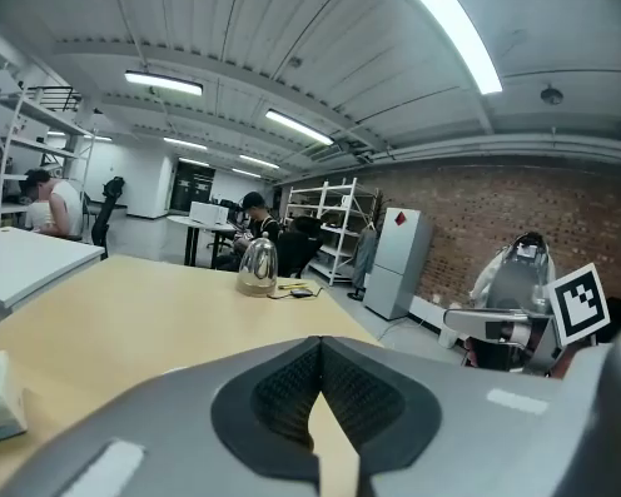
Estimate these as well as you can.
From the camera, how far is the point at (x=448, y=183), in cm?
227.4
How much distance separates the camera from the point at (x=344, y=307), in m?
2.600
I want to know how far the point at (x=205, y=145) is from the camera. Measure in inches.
170.8
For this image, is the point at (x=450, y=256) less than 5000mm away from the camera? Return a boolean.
true
